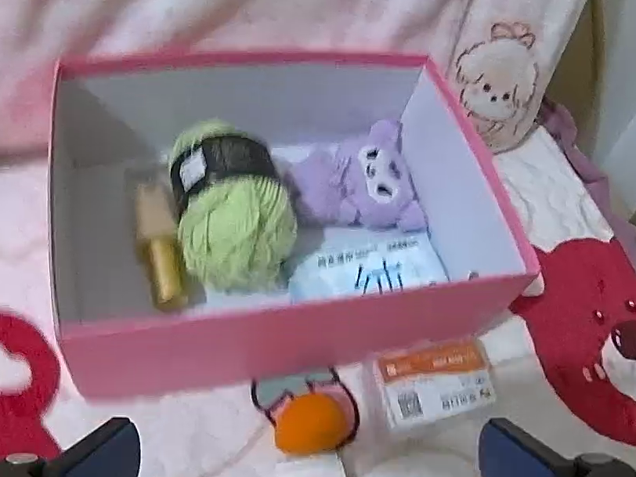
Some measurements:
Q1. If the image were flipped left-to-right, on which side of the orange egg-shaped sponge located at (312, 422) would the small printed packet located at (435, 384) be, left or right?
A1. left

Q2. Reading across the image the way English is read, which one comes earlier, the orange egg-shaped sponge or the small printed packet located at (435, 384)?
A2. the orange egg-shaped sponge

